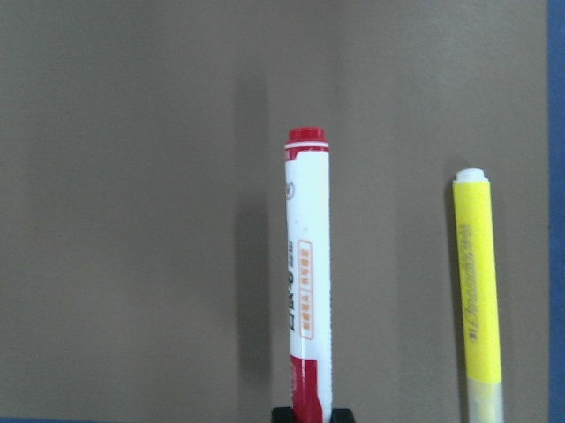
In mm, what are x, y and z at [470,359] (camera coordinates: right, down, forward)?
(87, 68, 191)

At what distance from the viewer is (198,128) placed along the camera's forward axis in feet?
0.637

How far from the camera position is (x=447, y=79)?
0.194m

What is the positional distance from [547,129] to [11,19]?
0.260 m

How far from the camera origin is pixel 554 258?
0.196m

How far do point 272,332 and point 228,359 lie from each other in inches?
0.98

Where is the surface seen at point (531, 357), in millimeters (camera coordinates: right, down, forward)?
(120, 70, 198)

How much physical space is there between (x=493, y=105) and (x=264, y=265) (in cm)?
13.3

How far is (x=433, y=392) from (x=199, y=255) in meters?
0.131

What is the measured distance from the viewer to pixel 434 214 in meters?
0.196

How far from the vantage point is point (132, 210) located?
195 millimetres

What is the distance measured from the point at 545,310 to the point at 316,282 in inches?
5.32

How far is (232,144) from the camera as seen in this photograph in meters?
0.195

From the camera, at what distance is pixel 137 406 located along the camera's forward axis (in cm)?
19.8

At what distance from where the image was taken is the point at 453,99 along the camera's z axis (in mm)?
195

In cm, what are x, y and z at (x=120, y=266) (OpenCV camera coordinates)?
(-7.7, 2.6, 19.6)

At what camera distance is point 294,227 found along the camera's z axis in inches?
5.25

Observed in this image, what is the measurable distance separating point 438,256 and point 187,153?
129 millimetres
